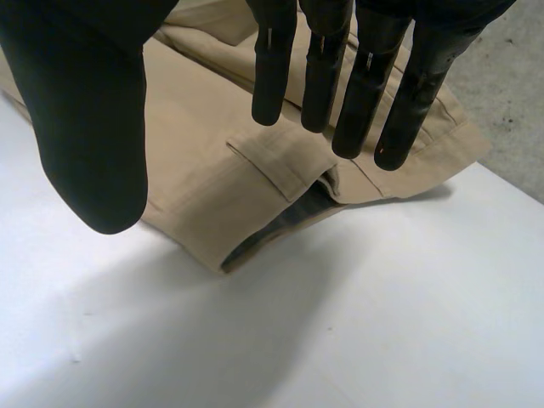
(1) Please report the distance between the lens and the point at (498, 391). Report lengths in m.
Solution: Its depth is about 0.186 m.
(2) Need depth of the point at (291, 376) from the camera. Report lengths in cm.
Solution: Roughly 14.8 cm from the viewpoint.
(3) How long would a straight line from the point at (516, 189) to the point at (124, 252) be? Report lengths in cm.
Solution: roughly 59.6 cm
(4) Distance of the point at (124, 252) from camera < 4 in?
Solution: no
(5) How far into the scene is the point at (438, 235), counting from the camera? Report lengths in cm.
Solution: The camera is 28.6 cm from the point at (438, 235).
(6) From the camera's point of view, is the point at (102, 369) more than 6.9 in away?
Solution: no
